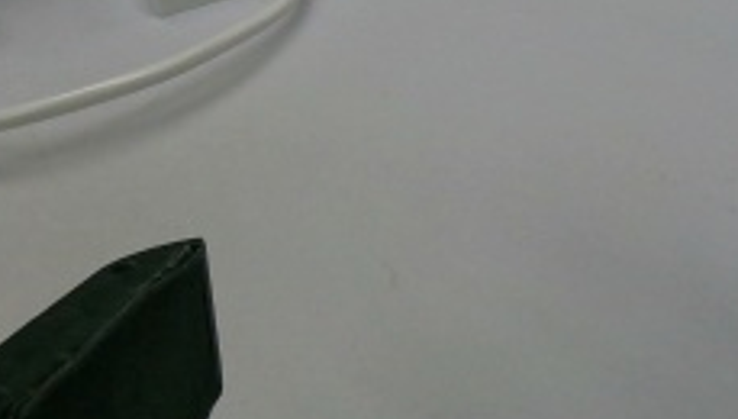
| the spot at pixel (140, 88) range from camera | 278 millimetres |
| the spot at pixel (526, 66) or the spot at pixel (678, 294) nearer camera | the spot at pixel (678, 294) |
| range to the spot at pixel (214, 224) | 230 millimetres |
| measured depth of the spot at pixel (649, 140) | 222 millimetres |
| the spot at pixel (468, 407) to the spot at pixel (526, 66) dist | 146 millimetres |
